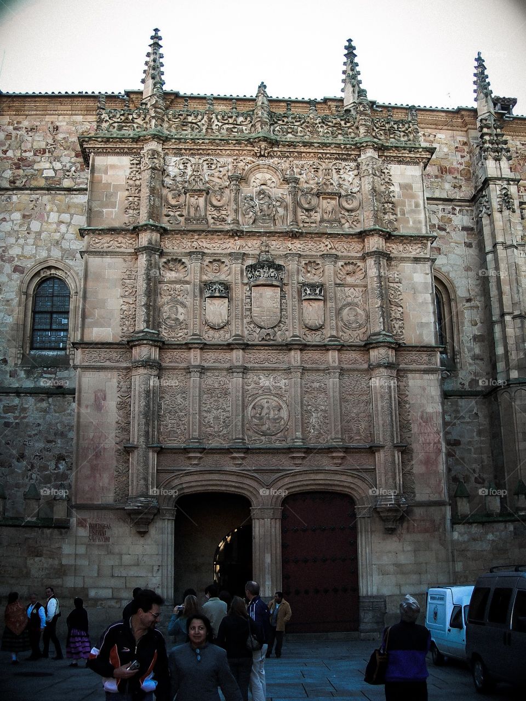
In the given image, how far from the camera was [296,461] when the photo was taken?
2038 cm

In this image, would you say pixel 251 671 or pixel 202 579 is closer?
pixel 251 671

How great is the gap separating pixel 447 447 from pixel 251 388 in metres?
8.43

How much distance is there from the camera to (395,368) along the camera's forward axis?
21125mm

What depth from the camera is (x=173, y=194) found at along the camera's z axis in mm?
22438

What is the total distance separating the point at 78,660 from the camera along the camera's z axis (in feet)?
52.1

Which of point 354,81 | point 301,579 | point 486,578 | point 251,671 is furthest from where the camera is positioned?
point 354,81

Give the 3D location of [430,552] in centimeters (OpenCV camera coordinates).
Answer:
(448, 541, 2030)

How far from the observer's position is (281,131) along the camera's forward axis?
23.4 metres

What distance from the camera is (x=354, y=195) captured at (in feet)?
75.7

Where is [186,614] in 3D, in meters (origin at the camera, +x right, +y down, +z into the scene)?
(-0.98, 3.40, 9.76)

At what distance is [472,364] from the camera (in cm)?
2669

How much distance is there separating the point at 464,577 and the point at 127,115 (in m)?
16.5

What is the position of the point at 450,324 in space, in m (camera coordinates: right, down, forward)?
(6.71, -0.93, 27.20)

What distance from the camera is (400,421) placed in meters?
21.1

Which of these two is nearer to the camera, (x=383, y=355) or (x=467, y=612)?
(x=467, y=612)

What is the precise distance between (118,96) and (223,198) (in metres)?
8.12

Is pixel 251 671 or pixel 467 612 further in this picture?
pixel 467 612

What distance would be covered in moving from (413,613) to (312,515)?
12.8 m

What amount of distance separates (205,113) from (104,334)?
7.72m

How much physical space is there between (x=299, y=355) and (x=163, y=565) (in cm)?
665

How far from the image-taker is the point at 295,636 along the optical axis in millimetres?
19578

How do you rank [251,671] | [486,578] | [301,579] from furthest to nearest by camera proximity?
[301,579] → [486,578] → [251,671]
